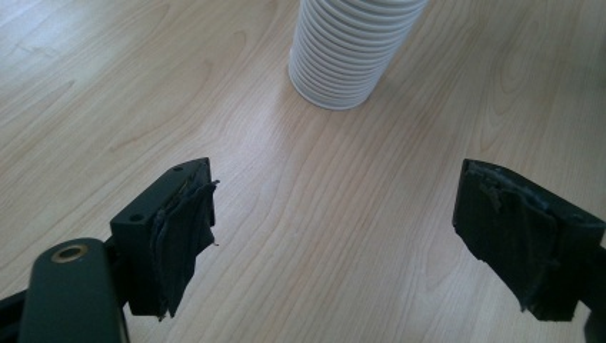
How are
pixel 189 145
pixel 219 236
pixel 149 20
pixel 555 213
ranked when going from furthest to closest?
pixel 149 20
pixel 189 145
pixel 219 236
pixel 555 213

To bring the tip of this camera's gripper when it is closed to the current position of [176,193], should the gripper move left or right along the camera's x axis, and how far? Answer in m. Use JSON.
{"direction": "left", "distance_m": 0.041}

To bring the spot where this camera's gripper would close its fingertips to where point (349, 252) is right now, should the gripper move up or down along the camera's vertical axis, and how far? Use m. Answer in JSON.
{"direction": "down", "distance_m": 0.047}

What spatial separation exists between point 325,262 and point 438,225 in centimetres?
8.9

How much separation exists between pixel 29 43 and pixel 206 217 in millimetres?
238

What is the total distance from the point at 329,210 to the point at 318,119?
7.3 centimetres

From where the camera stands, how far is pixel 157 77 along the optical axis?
229 mm

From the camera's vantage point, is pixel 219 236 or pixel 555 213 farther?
pixel 219 236

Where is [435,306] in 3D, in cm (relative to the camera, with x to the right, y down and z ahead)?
(8.7, 8.8, 20.0)

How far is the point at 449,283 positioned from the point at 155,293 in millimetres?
198

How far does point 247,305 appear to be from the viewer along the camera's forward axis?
0.180 m

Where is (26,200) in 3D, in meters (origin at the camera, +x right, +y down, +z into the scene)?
(-0.162, 0.018, 0.181)

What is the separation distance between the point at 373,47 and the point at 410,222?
0.121m

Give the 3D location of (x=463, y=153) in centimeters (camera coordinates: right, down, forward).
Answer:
(13.3, -1.4, 25.2)

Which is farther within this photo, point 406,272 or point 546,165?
point 546,165

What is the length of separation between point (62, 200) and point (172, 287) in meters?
0.158

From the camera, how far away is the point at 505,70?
302 mm

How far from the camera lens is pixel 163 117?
0.217 metres

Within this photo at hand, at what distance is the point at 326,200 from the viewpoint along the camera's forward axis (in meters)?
0.215

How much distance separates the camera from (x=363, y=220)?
0.702ft

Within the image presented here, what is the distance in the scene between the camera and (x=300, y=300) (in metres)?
0.186

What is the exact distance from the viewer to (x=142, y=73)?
0.746 feet

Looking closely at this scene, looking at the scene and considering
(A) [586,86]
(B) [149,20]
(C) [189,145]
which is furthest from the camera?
(A) [586,86]

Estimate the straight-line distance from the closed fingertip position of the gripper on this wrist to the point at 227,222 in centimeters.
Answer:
10.6

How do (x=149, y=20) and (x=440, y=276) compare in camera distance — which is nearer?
(x=440, y=276)

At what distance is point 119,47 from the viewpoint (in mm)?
232

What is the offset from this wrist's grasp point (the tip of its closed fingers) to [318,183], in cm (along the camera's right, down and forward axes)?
(0.1, 0.2, 10.6)
